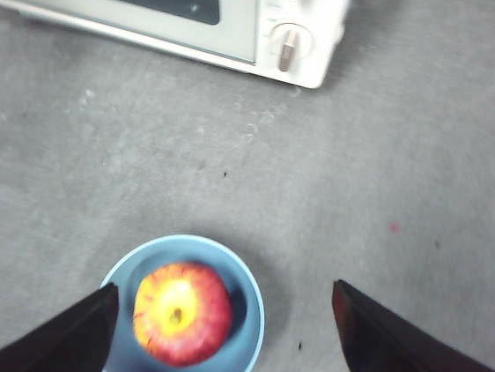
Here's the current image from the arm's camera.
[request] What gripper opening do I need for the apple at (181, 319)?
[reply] 6.7 centimeters
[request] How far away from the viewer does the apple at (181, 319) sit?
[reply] 26.6 centimeters
